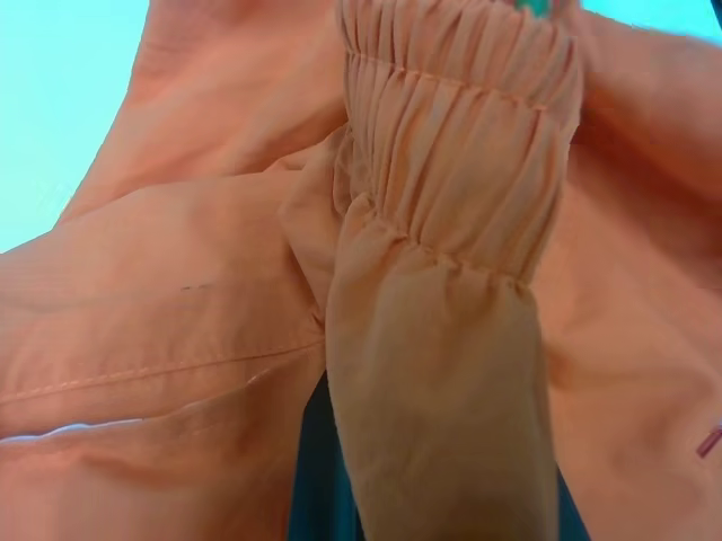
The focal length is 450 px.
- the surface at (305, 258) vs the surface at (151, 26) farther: the surface at (151, 26)
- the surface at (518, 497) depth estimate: 6.4 centimeters
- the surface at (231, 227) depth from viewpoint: 10.3 centimeters
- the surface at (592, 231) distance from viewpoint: 11.9 centimeters
